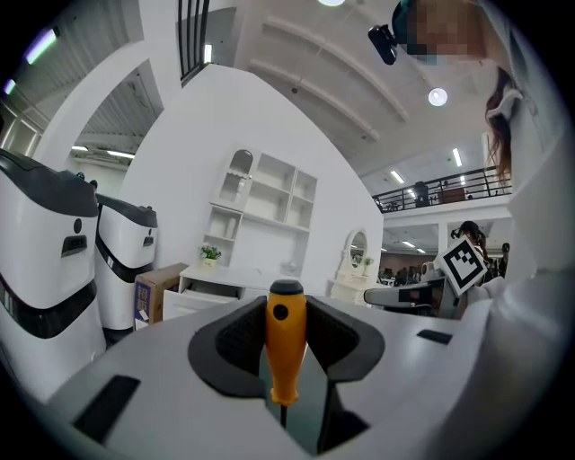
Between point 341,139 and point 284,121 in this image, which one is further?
point 341,139

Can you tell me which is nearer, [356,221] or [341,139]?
[356,221]

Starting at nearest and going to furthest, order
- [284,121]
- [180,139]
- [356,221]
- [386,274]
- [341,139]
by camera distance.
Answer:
[180,139] < [284,121] < [356,221] < [341,139] < [386,274]

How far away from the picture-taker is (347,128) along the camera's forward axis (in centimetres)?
409.8

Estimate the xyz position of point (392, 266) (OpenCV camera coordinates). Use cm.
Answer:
(591.8, 197.0, 622.8)

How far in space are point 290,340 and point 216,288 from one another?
974mm

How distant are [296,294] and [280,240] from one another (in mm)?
1408

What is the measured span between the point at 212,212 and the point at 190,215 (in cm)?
27.7

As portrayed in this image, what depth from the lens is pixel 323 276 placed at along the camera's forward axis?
1.706 meters

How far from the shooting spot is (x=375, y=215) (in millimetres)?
2286

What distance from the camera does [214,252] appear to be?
0.919 metres

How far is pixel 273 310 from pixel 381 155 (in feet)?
21.776

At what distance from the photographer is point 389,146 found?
420.9 cm

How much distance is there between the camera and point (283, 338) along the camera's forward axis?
8.3 centimetres

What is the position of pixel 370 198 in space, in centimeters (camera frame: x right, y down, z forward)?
(160.4, -61.4, 226.1)

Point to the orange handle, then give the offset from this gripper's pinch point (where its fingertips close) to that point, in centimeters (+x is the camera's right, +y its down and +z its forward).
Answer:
[286,338], offset (-0.7, 2.4, -2.7)

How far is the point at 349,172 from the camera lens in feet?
6.740

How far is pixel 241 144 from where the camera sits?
1.128 meters
